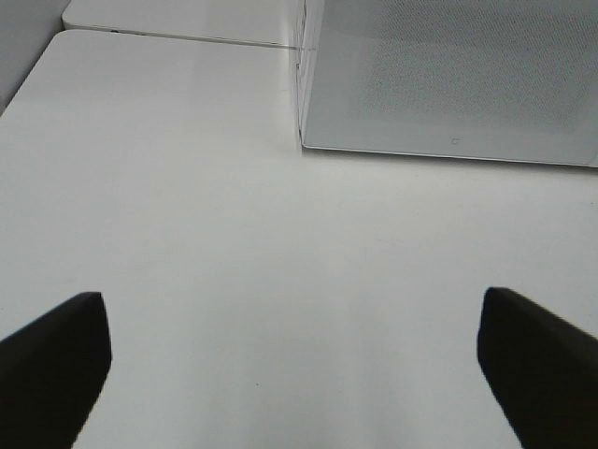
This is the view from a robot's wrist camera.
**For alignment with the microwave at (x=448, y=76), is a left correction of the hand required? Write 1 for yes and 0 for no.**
0

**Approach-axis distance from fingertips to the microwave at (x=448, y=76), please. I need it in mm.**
Approx. 382 mm

